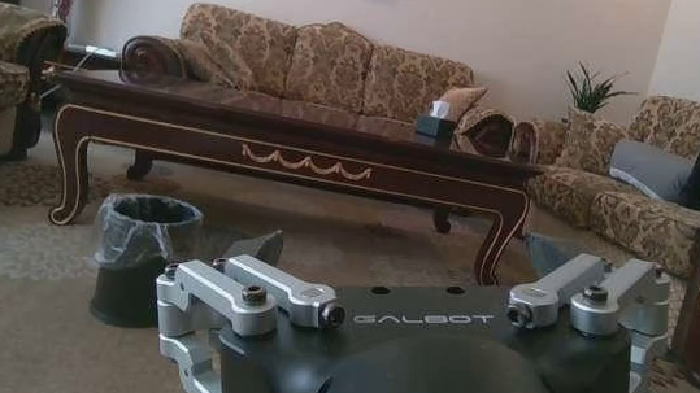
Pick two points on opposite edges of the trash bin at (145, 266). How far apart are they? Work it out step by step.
Real size ~ 33.4 cm
Opposite edges: (141, 326), (151, 195)
Size in the image = sqrt((151 - 141)**2 + (326 - 195)**2) = 131 px
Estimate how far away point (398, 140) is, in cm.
176.5
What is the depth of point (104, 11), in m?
3.50
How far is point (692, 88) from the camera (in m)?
3.62
